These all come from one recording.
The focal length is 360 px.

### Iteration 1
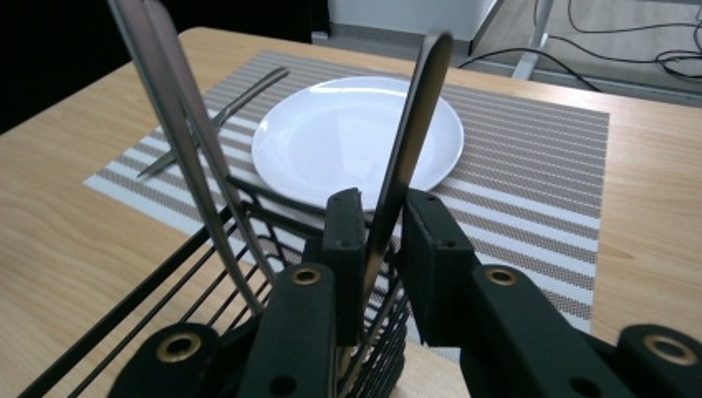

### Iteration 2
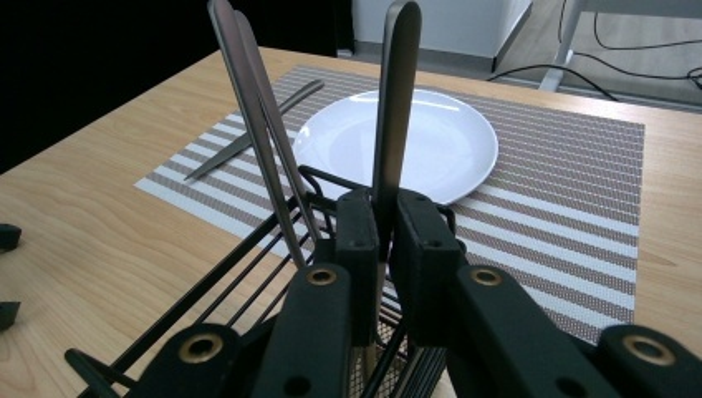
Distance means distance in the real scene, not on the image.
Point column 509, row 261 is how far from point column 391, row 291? 0.092m or so.
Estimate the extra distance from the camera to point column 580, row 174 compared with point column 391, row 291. It's 0.062m farther away.
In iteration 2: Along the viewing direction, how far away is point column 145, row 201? Estimated at 0.362m.
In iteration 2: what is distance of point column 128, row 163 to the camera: About 0.415m.
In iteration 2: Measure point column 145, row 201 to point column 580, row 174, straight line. Around 0.419m, point to point.
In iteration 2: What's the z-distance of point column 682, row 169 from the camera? Its depth is about 0.315m.
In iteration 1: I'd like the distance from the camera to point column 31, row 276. 0.287m.
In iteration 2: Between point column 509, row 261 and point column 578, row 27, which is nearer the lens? That would be point column 509, row 261.
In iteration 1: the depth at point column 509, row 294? That's 0.064m.
